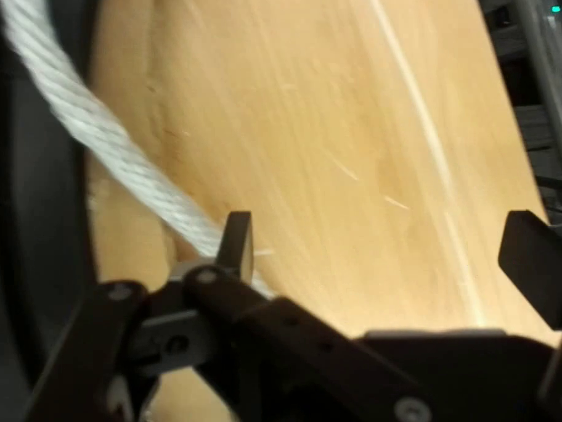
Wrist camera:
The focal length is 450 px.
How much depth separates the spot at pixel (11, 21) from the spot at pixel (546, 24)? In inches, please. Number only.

4.0

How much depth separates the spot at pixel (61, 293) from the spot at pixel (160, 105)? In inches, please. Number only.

2.1

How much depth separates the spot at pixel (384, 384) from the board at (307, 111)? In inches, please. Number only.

8.4

